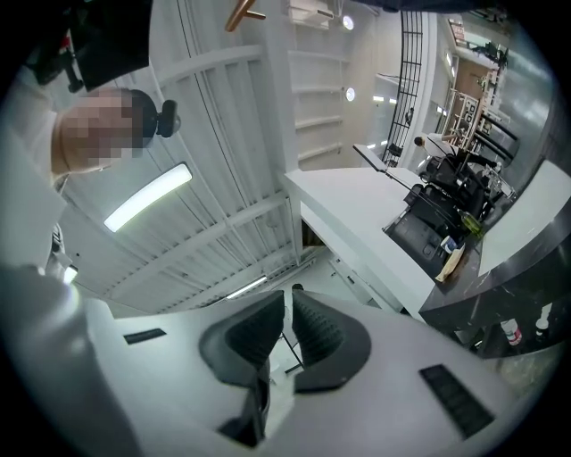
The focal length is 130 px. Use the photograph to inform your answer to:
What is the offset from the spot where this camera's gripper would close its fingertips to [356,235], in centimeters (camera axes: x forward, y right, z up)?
(100.2, 62.6, -3.6)

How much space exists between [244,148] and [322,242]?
3.295m

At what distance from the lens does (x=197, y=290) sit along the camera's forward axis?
121.55 inches

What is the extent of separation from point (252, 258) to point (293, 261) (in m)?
1.723

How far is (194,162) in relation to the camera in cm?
132.2

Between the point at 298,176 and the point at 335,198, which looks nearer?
the point at 335,198

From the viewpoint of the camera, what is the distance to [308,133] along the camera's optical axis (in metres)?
5.239

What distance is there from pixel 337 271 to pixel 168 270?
4.992 meters

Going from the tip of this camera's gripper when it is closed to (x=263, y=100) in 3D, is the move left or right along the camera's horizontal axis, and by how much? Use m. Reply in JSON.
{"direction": "left", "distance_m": 0.248}

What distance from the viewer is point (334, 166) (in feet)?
24.149

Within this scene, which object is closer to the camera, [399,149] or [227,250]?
[227,250]

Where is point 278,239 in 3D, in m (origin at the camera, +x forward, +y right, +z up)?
(3.344, -0.187, -0.363)

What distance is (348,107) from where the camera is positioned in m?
4.786

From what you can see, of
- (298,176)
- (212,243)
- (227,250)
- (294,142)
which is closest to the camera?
(294,142)

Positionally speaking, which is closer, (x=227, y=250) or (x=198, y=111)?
(x=198, y=111)

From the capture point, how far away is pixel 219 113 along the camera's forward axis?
1.114m

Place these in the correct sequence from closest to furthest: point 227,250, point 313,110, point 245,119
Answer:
1. point 245,119
2. point 227,250
3. point 313,110

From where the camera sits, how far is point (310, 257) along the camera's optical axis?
4.747 metres

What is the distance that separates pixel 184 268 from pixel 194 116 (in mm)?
2663

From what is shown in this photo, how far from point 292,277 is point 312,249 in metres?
1.269

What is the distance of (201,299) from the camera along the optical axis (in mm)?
3164

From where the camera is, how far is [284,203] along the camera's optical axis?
2.314 meters

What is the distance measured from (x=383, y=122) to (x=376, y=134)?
676 millimetres

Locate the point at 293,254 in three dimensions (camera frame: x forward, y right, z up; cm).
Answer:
(416.4, 21.3, -93.3)

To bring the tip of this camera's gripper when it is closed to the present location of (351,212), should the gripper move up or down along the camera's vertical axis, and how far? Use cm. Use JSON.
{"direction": "up", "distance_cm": 17.6}

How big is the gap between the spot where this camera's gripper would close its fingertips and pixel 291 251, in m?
3.737

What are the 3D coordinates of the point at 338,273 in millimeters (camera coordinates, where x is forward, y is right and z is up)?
(4579, 1907, -1768)
